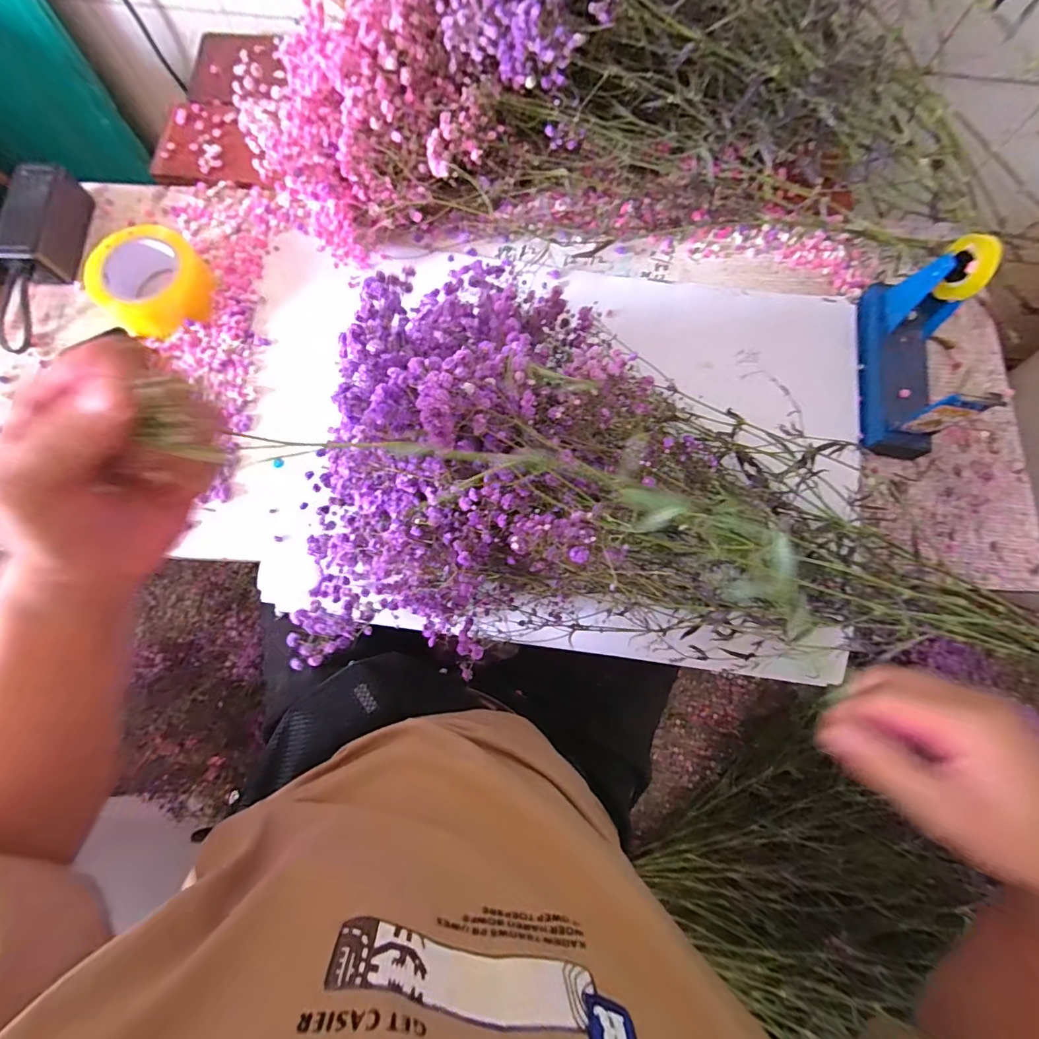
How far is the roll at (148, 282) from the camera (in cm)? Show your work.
Endpoints: (81, 282), (217, 282)
Physical size ≈ 15.2 cm
Apparent size = 217 - 81 = 136 px
Focal length ≈ 480 px
Depth = focal length · physical size / apparent size = 480 · 15.2 / 136 = 53.6 cm
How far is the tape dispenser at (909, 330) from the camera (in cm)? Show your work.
Endpoints: (995, 237), (865, 448)
Physical size ≈ 26.2 cm
Apparent size = √((995 - 865)² + (448 - 237)²) = 248 px
Depth = focal length · physical size / apparent size = 480 · 26.2 / 248 = 50.7 cm
